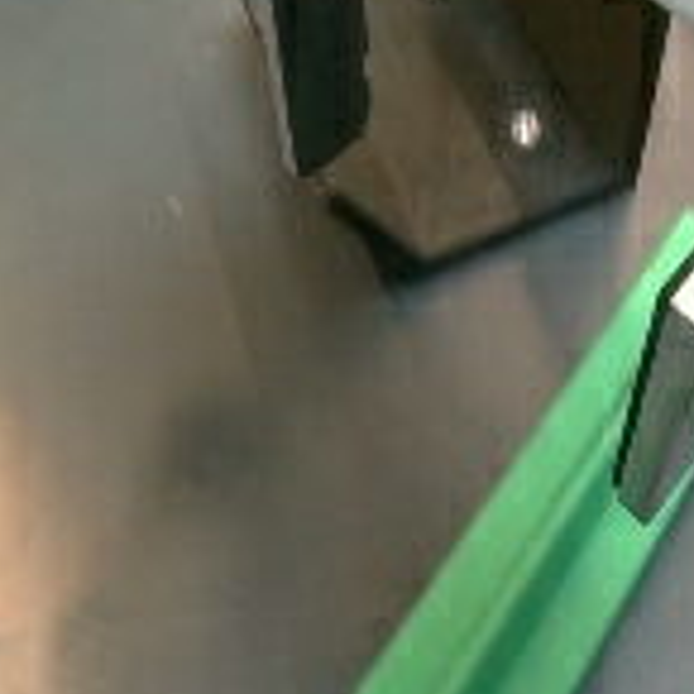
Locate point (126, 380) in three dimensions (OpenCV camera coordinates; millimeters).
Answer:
(-63, 8, 225)

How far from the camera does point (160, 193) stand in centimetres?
26.1

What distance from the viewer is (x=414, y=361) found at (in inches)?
8.56

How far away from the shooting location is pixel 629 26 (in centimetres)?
21.5

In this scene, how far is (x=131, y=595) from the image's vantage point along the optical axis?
192mm

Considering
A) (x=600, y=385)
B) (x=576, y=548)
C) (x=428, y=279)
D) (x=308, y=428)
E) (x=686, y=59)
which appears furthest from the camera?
(x=686, y=59)

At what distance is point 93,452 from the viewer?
0.702ft

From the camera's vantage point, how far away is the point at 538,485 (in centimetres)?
16.8

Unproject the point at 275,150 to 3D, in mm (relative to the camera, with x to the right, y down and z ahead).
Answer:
(-24, -50, 266)

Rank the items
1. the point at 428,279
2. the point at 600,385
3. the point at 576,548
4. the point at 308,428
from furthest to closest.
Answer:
the point at 428,279
the point at 308,428
the point at 600,385
the point at 576,548

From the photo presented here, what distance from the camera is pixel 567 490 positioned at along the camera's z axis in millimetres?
157

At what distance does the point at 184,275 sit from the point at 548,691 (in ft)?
0.49

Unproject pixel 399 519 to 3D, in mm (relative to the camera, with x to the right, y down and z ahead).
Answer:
(14, 34, 193)

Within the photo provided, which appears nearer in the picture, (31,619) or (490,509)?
(490,509)

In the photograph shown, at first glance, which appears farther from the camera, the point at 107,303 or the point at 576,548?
the point at 107,303

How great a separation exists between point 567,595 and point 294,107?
101mm

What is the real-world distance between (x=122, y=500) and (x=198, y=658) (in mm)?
42

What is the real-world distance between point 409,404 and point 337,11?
0.270ft

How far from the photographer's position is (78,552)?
199 millimetres

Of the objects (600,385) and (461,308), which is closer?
(600,385)

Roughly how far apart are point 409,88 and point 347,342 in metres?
0.08

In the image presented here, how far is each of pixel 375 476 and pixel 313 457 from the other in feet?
0.06

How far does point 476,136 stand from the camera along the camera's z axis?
0.25 metres
